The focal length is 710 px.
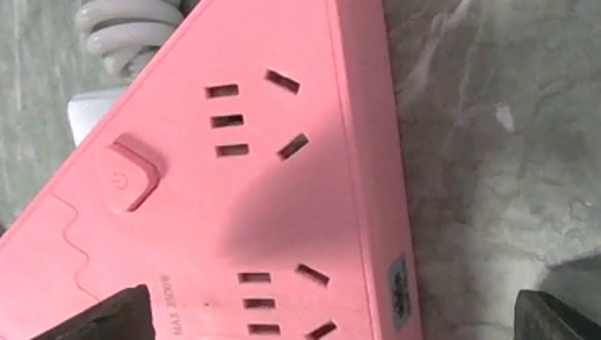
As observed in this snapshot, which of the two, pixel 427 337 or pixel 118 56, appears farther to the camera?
pixel 118 56

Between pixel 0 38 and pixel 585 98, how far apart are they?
37.8 centimetres

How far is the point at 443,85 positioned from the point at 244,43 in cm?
4.4

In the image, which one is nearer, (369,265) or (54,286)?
(369,265)

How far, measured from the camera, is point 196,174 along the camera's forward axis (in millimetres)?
160

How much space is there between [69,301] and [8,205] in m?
0.363

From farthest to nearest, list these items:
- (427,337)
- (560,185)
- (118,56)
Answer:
(118,56), (427,337), (560,185)

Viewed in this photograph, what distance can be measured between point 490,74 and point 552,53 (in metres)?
0.016

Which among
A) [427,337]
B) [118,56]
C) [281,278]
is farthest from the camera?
[118,56]

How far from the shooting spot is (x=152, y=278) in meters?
0.173

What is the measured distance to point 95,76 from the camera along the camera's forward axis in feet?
1.052

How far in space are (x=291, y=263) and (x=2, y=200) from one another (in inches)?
16.80

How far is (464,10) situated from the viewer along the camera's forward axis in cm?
14.6

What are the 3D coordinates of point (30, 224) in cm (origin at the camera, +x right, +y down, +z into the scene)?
(-6.7, 1.4, 18.4)

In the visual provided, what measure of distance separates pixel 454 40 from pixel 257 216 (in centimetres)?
5.7

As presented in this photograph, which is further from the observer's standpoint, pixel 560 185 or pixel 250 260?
pixel 250 260

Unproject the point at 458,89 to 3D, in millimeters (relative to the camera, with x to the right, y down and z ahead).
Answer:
(34, -17, 152)

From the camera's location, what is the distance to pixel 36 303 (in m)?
0.191

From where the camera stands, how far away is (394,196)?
15.9 centimetres

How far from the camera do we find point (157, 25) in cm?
23.1

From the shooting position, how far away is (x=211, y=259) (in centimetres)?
16.4

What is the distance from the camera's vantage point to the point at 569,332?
109 millimetres

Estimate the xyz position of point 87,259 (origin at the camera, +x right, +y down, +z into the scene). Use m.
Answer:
(-0.052, 0.022, 0.180)
